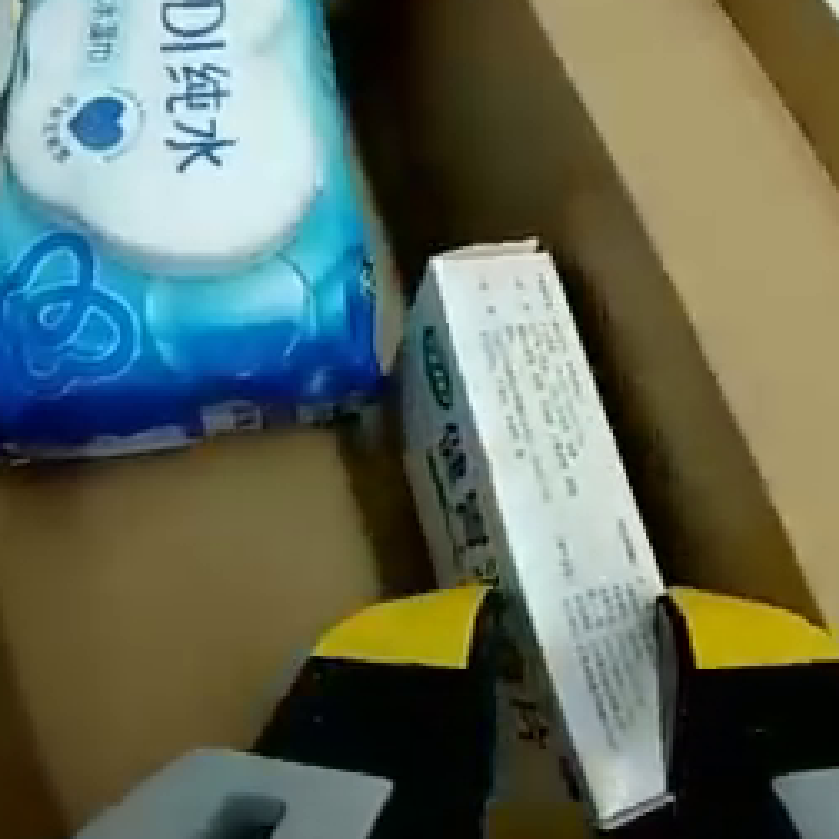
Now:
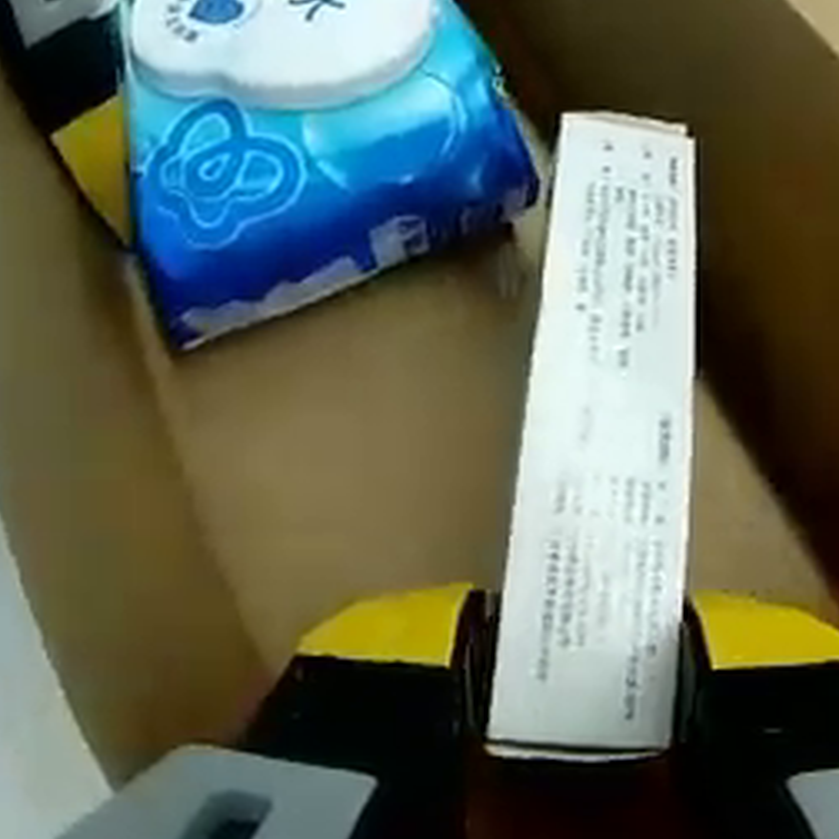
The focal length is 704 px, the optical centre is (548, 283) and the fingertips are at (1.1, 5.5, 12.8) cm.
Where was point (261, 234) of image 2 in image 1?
[88, 396]
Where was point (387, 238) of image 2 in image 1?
[219, 416]
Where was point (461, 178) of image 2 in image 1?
[299, 381]
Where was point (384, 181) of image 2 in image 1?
[219, 372]
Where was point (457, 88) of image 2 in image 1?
[315, 286]
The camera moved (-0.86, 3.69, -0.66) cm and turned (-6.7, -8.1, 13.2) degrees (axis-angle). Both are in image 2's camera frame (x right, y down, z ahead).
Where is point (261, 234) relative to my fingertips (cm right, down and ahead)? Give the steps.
Match in image 1: (88, 396)
Lens distortion: too large to triangulate
Depth ~ 13.9 cm
Right of the camera ~ -6.0 cm
Down from the camera ~ -1.0 cm
Offset = (right, down, depth) - fingertips = (-6.0, -1.0, 13.9) - (1.1, 5.5, 12.8) = (-7.1, -6.5, 1.1) cm
Between the fingers? no
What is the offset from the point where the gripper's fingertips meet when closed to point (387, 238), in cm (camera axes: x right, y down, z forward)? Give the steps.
Match in image 1: (219, 416)
Lens distortion: too large to triangulate
Depth ~ 16.4 cm
Right of the camera = (x - centre x) * depth / focal length = (387 - 548) * 16.4 / 704 = -3.8 cm
Down from the camera = (y - centre y) * depth / focal length = (238 - 283) * 16.4 / 704 = -1.0 cm
Offset = (right, down, depth) - fingertips = (-3.8, -1.0, 16.4) - (1.1, 5.5, 12.8) = (-4.9, -6.5, 3.6) cm
Between the fingers? no
